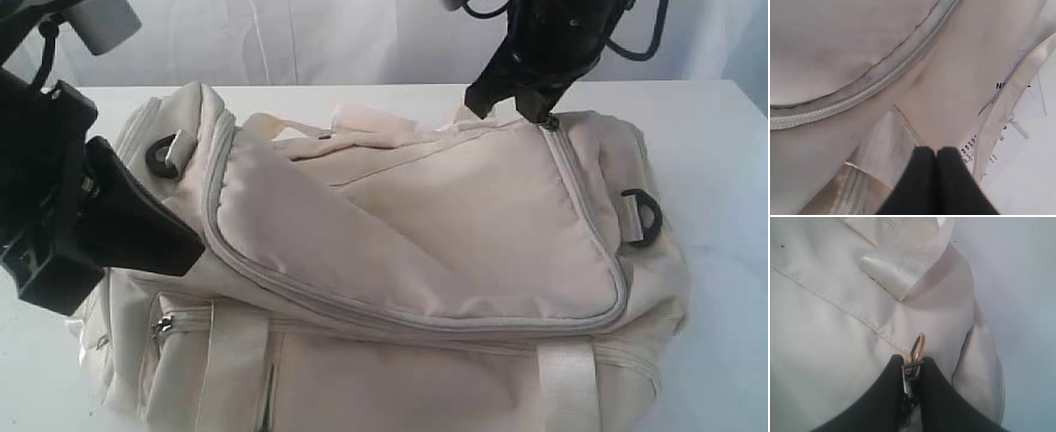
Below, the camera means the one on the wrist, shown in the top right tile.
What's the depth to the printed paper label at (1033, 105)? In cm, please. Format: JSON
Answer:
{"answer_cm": 37}
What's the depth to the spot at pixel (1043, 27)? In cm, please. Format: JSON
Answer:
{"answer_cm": 35}
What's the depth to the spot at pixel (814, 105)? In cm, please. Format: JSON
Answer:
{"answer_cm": 17}
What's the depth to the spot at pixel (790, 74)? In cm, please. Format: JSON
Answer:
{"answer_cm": 17}
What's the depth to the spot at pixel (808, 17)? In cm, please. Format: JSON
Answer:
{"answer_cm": 18}
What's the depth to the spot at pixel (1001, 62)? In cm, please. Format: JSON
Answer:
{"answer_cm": 33}
